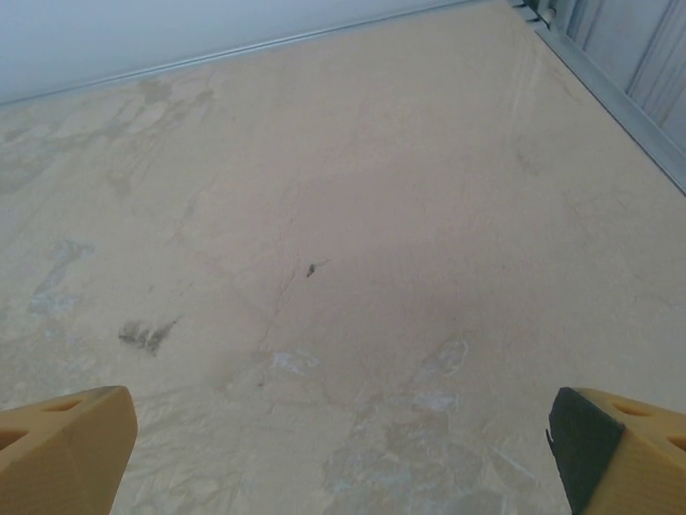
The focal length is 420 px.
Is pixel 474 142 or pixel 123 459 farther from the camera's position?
pixel 474 142

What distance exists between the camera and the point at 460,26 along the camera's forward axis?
1.231ft

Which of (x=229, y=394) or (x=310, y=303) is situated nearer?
(x=229, y=394)

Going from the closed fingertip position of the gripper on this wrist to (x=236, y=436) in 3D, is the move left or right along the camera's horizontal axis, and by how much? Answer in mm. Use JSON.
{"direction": "left", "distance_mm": 49}

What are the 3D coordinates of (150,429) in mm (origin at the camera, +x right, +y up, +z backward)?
(-92, -85, -203)

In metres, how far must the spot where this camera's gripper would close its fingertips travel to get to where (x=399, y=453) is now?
0.107

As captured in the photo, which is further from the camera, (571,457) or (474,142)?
(474,142)

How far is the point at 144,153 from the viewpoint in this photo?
326mm

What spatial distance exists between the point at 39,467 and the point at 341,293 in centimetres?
17.4

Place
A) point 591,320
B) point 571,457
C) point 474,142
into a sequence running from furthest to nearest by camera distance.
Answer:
point 474,142
point 591,320
point 571,457

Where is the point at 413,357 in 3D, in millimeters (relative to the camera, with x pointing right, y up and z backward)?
(36, -51, -208)

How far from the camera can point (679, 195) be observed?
0.243 meters

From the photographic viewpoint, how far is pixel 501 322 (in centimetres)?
21.2

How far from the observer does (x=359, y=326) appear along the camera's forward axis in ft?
0.724

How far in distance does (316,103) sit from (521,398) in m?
0.256

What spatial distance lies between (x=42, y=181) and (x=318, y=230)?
0.749 ft

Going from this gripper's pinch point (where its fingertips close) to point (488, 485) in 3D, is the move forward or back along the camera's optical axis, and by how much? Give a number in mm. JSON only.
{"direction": "forward", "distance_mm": 79}

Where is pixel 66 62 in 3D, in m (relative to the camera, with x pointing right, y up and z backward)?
(-0.301, 0.212, -0.461)

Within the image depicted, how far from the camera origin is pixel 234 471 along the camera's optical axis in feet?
0.616

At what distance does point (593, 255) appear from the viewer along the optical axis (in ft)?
0.747

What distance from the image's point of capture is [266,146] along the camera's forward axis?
313 mm

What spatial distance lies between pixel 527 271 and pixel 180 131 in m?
0.276

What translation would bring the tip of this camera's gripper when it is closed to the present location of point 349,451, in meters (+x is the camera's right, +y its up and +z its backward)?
(0.004, -0.053, -0.093)

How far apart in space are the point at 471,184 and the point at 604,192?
77mm

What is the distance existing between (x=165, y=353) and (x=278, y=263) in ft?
0.257

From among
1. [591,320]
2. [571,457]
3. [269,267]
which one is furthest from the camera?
[269,267]

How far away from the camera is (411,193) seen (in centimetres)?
26.9
